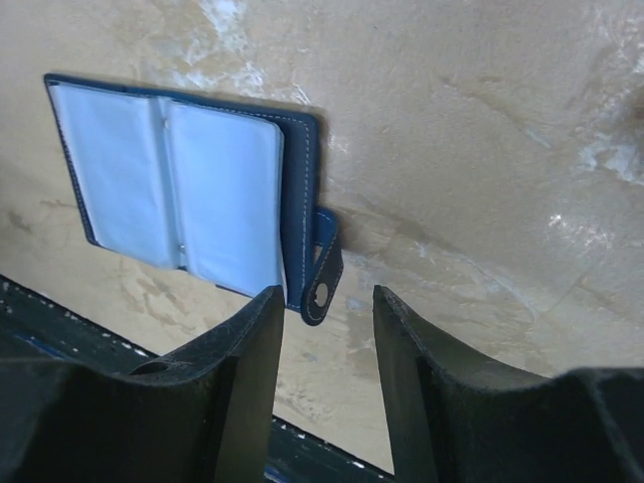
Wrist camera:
**The surface at [356, 346] and the surface at [624, 121]: which of them is farther from the lens?**
the surface at [356, 346]

**The surface at [483, 174] and the surface at [32, 342]: which of them is farther from the lens?**
the surface at [32, 342]

**The surface at [31, 216] and the surface at [56, 350]: which of them is farther from the lens?**
the surface at [56, 350]

**How far does the camera sit from the surface at [258, 148]?**
167 millimetres

